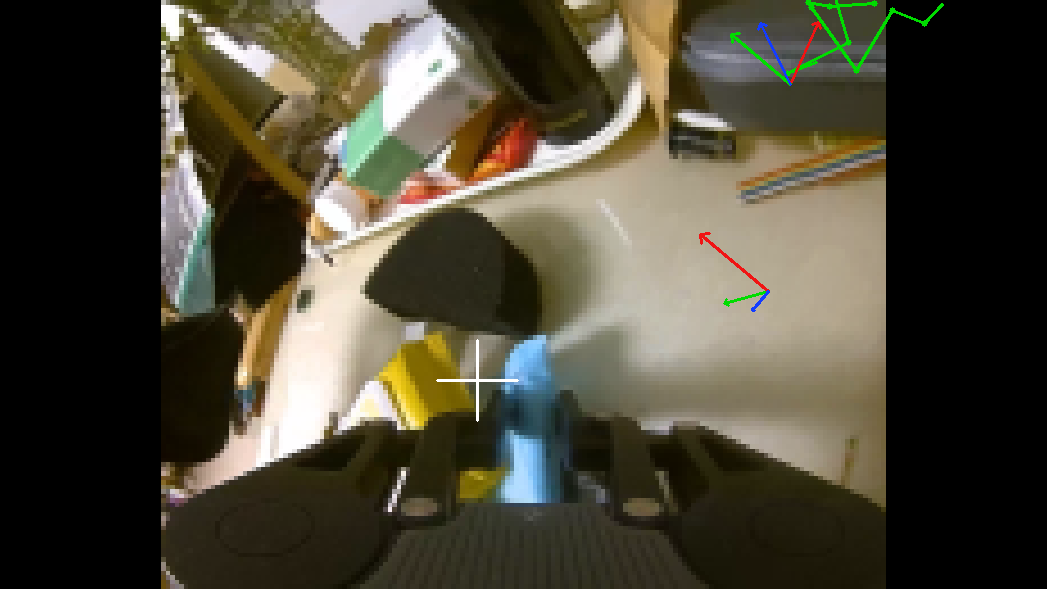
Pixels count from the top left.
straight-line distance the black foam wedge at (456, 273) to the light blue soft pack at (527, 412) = 10 cm
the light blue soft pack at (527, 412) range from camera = 14 cm
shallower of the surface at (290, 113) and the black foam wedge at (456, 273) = The black foam wedge at (456, 273)
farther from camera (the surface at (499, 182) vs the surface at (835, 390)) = The surface at (499, 182)
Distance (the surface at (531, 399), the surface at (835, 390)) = 13 cm
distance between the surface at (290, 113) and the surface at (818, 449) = 138 cm
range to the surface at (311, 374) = 34 cm
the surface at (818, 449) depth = 11 cm
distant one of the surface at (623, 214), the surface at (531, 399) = The surface at (623, 214)
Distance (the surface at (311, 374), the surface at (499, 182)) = 27 cm
